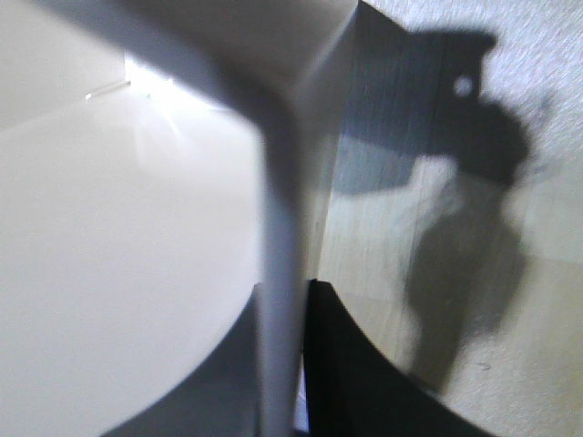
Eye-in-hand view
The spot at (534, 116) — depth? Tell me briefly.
The camera is separated from the spot at (534, 116) by 55.1 cm.
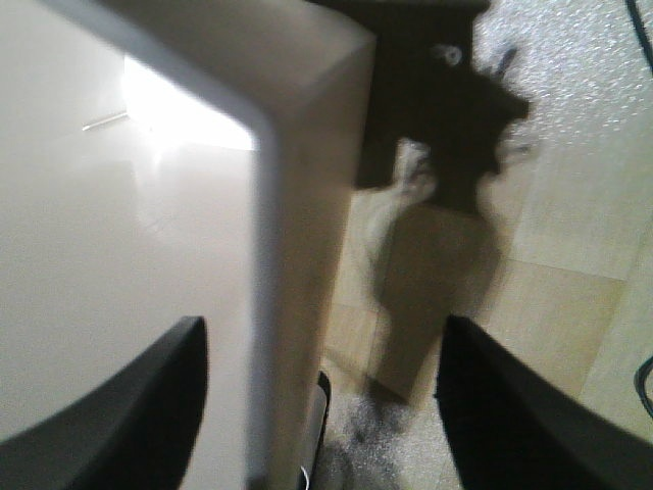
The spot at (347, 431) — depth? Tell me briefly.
The camera is separated from the spot at (347, 431) by 79.7 cm.
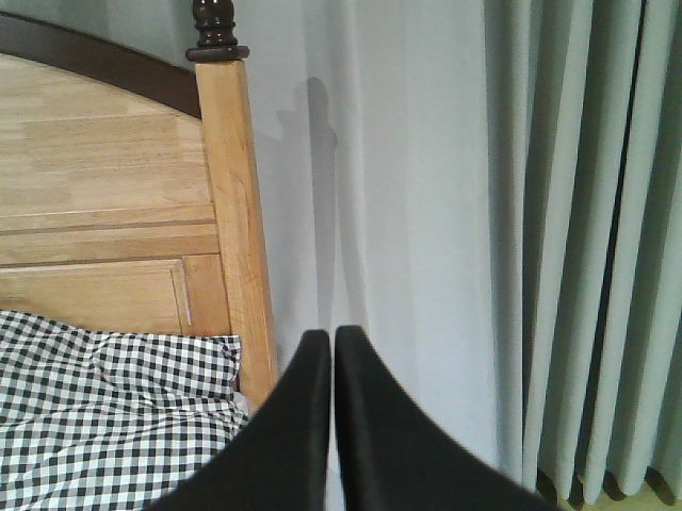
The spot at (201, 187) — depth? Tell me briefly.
The camera is separated from the spot at (201, 187) by 82.6 cm.
